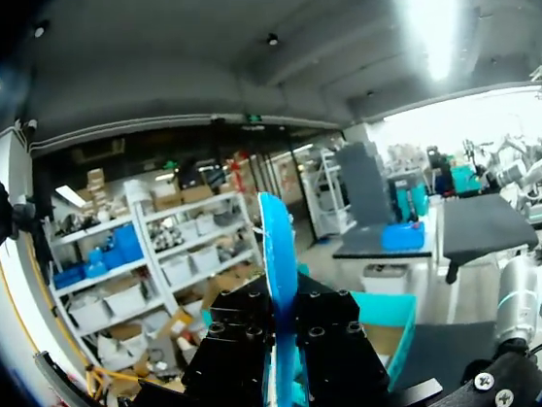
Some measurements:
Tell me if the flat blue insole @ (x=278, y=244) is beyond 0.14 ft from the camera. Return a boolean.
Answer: True
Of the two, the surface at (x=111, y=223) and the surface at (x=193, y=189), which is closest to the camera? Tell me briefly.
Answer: Looks like the surface at (x=111, y=223).
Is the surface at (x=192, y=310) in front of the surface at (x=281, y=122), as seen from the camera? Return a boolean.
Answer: True
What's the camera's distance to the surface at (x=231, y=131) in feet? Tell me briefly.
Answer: Approximately 11.5 ft.
